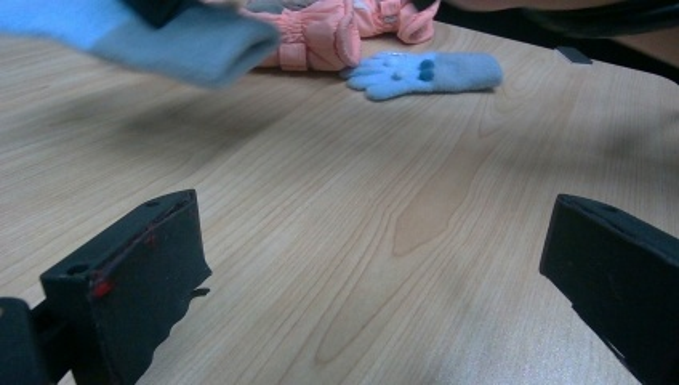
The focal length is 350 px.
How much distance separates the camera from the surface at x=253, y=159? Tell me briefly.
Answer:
Close to 20.6 cm.
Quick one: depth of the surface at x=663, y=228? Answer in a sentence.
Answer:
Its depth is about 18.4 cm.
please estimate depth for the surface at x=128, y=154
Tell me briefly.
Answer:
Looks like 20.2 cm.
